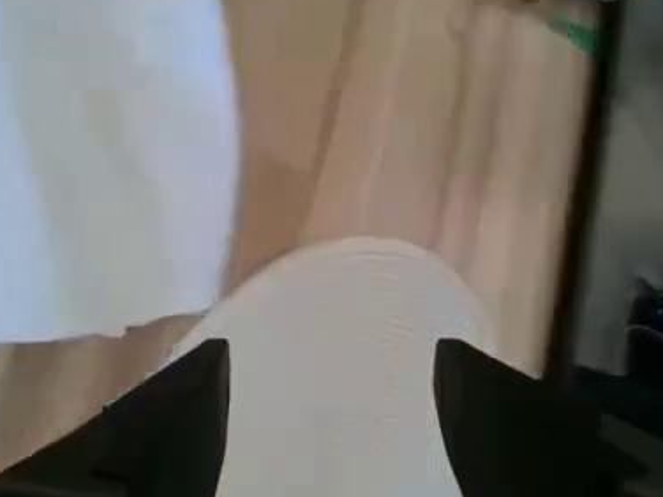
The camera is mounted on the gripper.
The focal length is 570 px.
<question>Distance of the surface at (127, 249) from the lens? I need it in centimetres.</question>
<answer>23.7 cm</answer>
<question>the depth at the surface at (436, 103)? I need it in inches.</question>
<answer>15.7 in</answer>
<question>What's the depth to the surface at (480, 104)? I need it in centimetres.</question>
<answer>43.8 cm</answer>
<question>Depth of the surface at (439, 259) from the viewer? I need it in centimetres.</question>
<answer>40.2 cm</answer>
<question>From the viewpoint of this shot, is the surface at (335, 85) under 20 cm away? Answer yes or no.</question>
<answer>no</answer>
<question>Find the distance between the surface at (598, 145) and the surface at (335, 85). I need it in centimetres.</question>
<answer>34.6 cm</answer>
